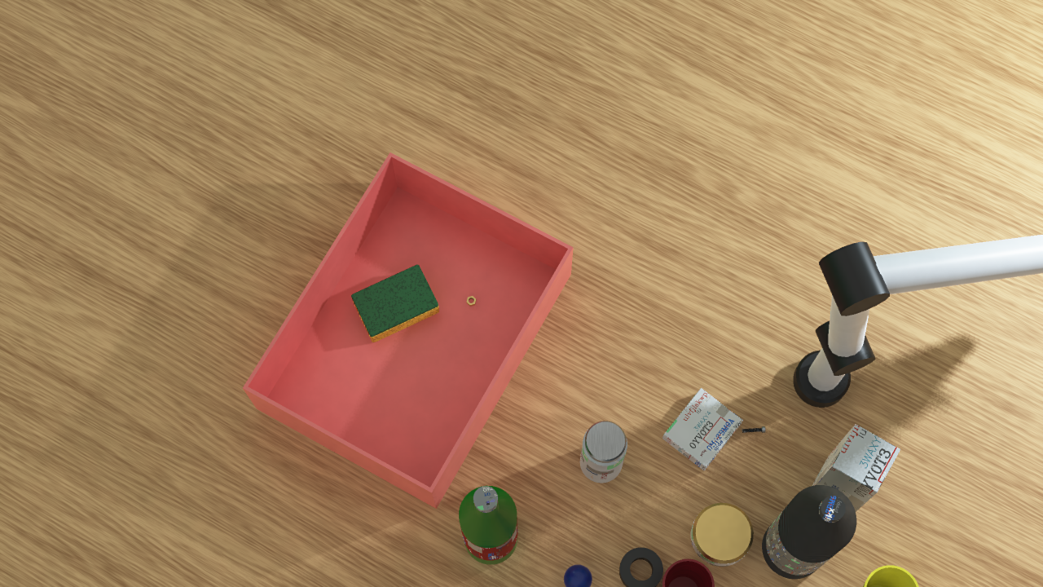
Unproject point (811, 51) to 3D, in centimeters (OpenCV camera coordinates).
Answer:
(45.1, -37.5, 249.1)

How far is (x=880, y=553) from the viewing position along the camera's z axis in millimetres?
2253

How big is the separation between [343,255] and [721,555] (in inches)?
27.05

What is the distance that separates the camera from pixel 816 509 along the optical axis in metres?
1.98

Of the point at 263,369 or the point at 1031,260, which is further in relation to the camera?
the point at 263,369

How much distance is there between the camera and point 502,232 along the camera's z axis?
92.76 inches

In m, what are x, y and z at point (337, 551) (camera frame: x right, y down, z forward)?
(-0.258, 0.362, 2.256)

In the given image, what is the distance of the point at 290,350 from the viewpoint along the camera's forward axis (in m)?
2.32

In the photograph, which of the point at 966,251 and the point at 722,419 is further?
the point at 722,419

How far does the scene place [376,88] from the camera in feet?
8.12

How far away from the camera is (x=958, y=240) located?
239.5cm

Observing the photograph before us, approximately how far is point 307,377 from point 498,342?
11.09 inches

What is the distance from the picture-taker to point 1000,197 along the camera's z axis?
2.42 m

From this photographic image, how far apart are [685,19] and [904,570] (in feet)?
3.00

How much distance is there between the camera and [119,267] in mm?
2387

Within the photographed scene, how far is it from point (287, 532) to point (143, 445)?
9.72 inches

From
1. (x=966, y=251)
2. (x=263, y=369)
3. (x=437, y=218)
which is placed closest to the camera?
(x=966, y=251)
